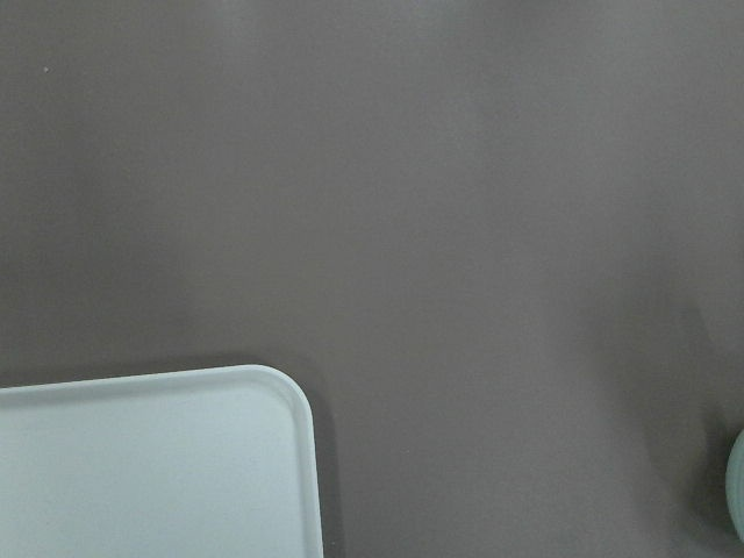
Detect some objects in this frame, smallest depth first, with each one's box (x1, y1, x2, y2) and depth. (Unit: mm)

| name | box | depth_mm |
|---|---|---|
| white plastic tray | [0, 365, 322, 558] | 299 |
| light green round object | [725, 431, 744, 542] | 344 |

